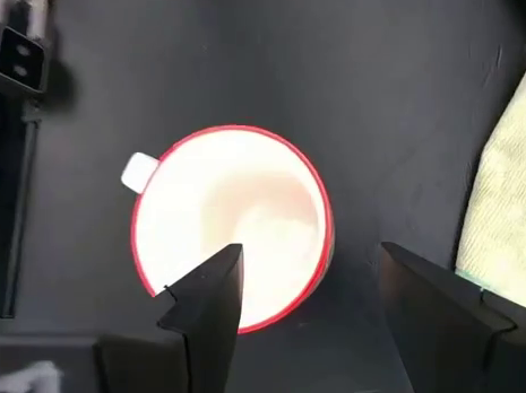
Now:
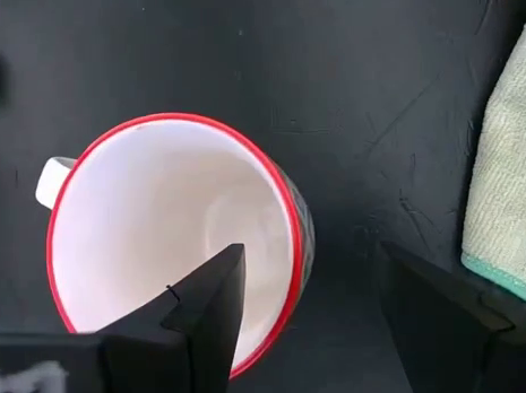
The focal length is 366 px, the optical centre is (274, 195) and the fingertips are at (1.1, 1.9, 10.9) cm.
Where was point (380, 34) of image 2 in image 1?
[397, 87]
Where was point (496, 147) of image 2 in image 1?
[488, 184]
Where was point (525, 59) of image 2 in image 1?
[514, 117]
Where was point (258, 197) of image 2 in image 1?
[288, 207]
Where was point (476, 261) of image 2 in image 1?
[467, 275]
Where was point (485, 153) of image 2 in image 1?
[479, 188]
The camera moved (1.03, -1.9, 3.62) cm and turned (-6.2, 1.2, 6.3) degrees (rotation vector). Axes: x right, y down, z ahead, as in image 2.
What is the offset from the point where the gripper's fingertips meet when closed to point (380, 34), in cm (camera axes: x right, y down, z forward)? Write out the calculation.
Same point in image 1: (397, 87)
Lens distortion: small
Corrected for the turn = (397, 87) rotated by (6.2, -1.2, -6.3) degrees = (378, 30)
Parallax in y = 30 − 34 = -4 px, too small to triangulate
Estimated depth ≈ 20.5 cm
Right of the camera = (x − centre x) × depth ÷ focal length = (380 − 274) × 20.5 ÷ 366 = 5.9 cm
Down from the camera = (y − centre y) × depth ÷ focal length = (34 − 195) × 20.5 ÷ 366 = -9.0 cm
Offset = (right, down, depth) − fingertips = (5.9, -9.0, 20.5) − (1.1, 1.9, 10.9) = (4.8, -10.9, 9.6) cm
Between the fingers? no
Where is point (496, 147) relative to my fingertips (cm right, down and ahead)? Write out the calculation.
Same point in image 1: (488, 184)
Lens distortion: small
Corrected for the turn = (488, 184) rotated by (6.2, -1.2, -6.3) degrees = (476, 121)
Parallax in y = 121 − 147 = -26 px
Pixels from centre = 121 − 195 = -74 px
Depth = (focal length × move down − pixels from centre × move ahead) ÷ parallax = (366 × (-1.9) − (-74) × 3.62) ÷ (-26) = (-695.4 − (-267.88)) ÷ (-26) = -427.52 ÷ (-26) = 16.4 cm
Right of the camera = (x − centre x) × depth ÷ focal length = (496 − 274) × 16.4 ÷ 366 = 9.9 cm
Down from the camera = (y − centre y) × depth ÷ focal length = (147 − 195) × 16.4 ÷ 366 = -2.2 cm
Offset = (right, down, depth) − fingertips = (9.9, -2.2, 16.4) − (1.1, 1.9, 10.9) = (8.8, -4.1, 5.5) cm
Between the fingers? no
